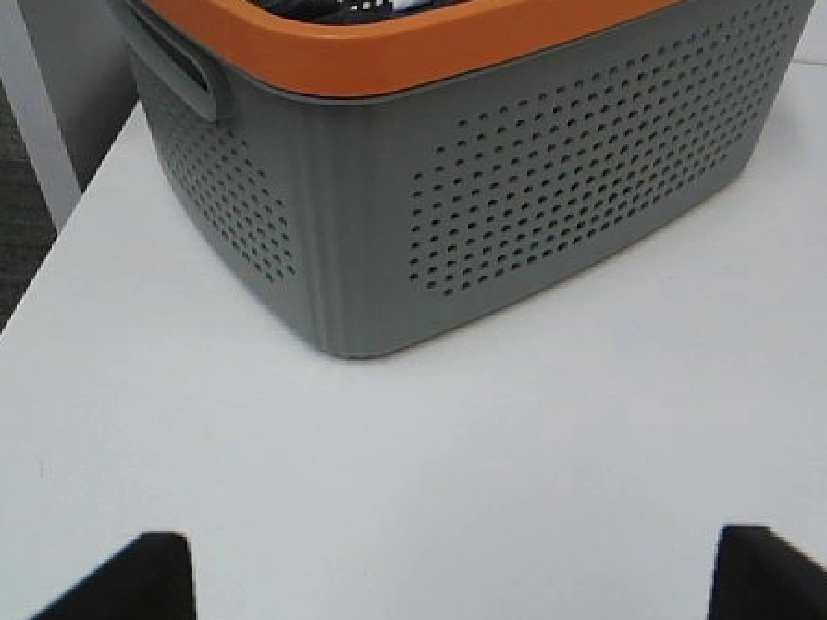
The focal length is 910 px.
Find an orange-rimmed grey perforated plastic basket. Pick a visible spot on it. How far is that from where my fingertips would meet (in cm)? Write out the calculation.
Where the fingertips would meet: pixel (449, 594), depth: about 12.1 cm
Orange-rimmed grey perforated plastic basket: pixel (565, 173), depth: about 44.6 cm
Ahead = object depth - fingertip depth = 44.6 - 12.1 = 32.5 cm
Right of the fingertips: about 5.6 cm
Down from the fingertips: about -12.0 cm
Straight-line distance = sqrt(ahead^2 + right^2 + down^2) = sqrt(32.5^2 + 5.6^2 + (-12.0)^2) = 35.1 cm
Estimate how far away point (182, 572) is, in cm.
11.4
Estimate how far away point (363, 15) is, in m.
0.601
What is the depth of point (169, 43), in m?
0.399
